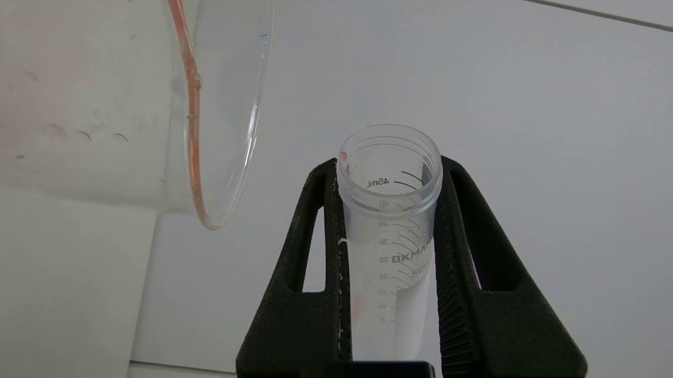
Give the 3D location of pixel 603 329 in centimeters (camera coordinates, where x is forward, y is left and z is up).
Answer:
(36.9, -26.0, -13.7)

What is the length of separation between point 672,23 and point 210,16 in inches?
18.37

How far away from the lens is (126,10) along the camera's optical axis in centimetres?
24.1

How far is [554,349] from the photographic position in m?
0.092

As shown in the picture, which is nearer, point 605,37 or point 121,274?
point 121,274

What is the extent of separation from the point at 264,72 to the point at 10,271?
0.248m

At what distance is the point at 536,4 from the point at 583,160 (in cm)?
16.4

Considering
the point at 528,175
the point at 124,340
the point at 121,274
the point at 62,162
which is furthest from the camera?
the point at 528,175

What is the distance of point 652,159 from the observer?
38.2 cm

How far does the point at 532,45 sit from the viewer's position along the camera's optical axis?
0.382 meters

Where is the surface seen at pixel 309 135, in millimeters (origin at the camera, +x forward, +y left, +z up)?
(364, 24, 49)

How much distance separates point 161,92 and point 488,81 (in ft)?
0.962

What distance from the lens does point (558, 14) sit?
38.5 cm

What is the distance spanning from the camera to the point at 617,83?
0.385 m

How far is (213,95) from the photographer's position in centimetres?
36.2

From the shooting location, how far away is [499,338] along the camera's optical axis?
96mm

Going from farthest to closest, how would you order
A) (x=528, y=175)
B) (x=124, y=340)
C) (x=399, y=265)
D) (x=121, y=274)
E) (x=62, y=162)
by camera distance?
(x=528, y=175)
(x=124, y=340)
(x=121, y=274)
(x=62, y=162)
(x=399, y=265)

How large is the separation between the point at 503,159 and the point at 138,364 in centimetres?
37.7

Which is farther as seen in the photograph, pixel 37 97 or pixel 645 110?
pixel 645 110

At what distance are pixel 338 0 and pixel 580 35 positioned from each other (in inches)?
9.73

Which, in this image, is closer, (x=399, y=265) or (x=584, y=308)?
(x=399, y=265)

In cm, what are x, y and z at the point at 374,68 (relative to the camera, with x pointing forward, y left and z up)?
(37.1, -3.6, 11.4)

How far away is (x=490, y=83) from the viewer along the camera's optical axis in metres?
0.377
